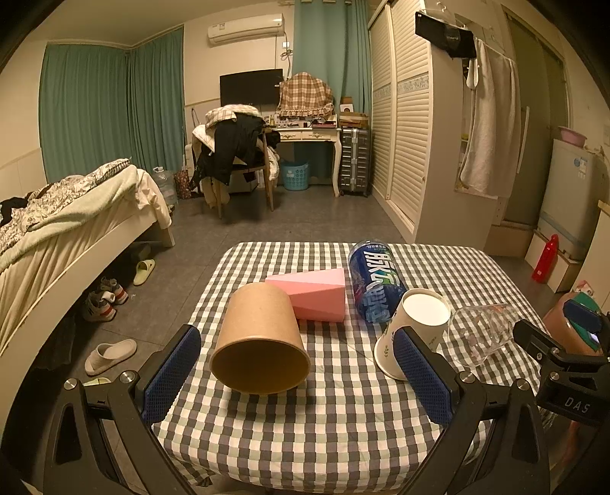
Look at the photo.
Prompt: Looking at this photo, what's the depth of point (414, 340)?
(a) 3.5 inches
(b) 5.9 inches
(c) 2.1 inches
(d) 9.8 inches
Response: (a) 3.5 inches

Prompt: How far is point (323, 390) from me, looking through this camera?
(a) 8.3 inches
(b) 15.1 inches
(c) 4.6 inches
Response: (a) 8.3 inches

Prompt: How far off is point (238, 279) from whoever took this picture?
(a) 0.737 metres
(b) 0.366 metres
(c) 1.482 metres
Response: (b) 0.366 metres

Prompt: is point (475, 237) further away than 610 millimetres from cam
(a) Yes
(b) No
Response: (a) Yes

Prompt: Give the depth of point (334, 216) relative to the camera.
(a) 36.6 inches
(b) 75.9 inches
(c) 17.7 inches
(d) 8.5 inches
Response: (b) 75.9 inches

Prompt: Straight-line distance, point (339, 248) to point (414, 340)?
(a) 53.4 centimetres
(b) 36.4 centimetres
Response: (b) 36.4 centimetres

